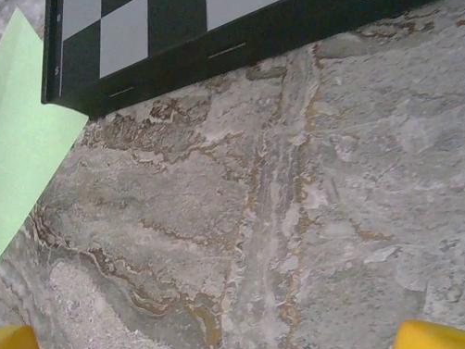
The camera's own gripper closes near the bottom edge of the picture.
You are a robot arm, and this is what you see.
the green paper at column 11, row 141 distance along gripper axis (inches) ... 10.8
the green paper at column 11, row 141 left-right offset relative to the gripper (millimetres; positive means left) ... 197
